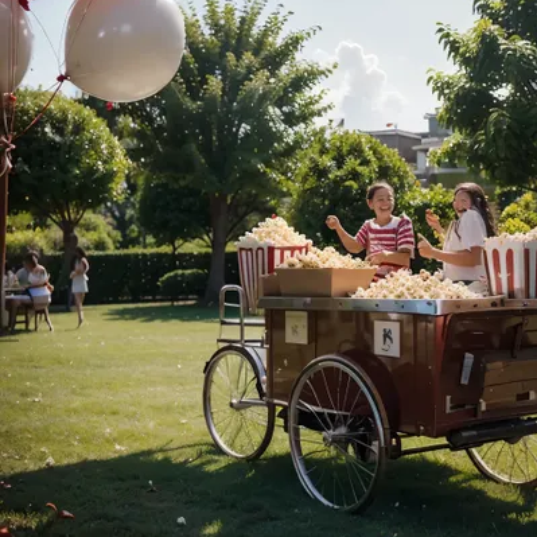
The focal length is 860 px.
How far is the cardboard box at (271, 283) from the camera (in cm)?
580.9
